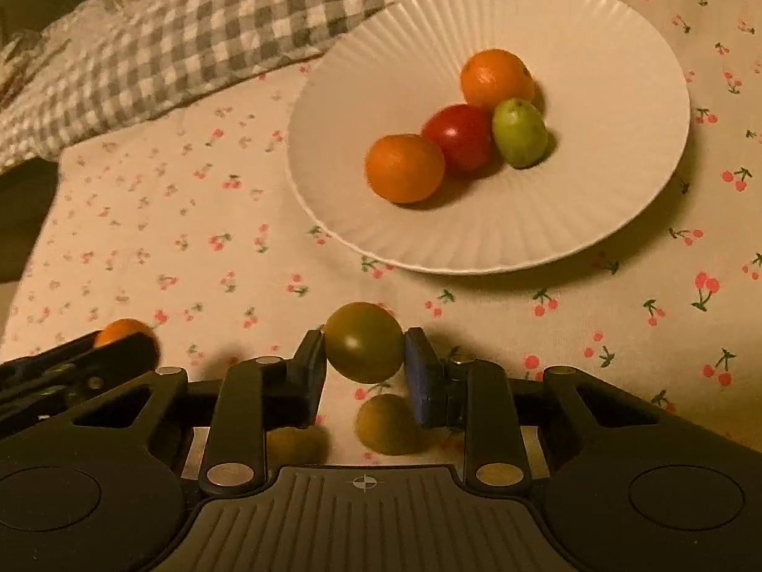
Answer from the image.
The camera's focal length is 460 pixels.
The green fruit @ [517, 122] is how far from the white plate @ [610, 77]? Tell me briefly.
Close to 6.8 centimetres.
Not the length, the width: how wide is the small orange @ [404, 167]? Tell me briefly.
Somewhere near 3.6 centimetres.
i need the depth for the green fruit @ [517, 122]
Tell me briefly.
Roughly 20.5 centimetres from the viewpoint.
